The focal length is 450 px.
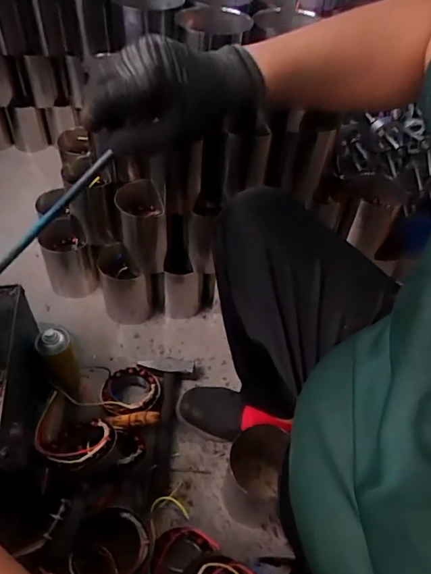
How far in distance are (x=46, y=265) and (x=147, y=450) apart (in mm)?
497

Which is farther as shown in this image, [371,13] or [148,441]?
[148,441]

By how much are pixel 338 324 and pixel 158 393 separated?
482 millimetres

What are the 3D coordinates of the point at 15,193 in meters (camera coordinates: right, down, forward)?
(-0.617, -0.289, 1.400)

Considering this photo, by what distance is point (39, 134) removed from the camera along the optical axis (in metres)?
1.55

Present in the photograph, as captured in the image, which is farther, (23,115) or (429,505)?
(23,115)

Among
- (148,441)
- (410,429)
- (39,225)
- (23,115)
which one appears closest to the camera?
(410,429)

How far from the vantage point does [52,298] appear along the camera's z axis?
3.650ft

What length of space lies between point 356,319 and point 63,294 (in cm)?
78.6

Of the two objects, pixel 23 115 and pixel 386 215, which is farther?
pixel 23 115

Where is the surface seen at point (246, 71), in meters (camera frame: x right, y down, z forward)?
(0.029, -0.201, 0.423)

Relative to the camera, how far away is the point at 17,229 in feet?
4.19

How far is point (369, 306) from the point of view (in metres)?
0.56

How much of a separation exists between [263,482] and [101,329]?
518mm

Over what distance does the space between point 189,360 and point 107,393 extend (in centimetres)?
19.4

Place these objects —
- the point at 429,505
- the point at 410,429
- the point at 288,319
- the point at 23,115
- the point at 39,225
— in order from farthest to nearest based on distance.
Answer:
the point at 23,115, the point at 288,319, the point at 39,225, the point at 410,429, the point at 429,505

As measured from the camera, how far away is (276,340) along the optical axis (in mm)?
623

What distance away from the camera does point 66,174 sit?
102.7 centimetres

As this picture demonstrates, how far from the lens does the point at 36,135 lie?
1.55 m

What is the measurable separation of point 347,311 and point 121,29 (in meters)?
0.62

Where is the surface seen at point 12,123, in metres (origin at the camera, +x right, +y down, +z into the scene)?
(-0.676, -0.543, 1.508)

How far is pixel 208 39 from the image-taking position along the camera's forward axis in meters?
0.66

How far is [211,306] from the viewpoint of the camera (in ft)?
3.79
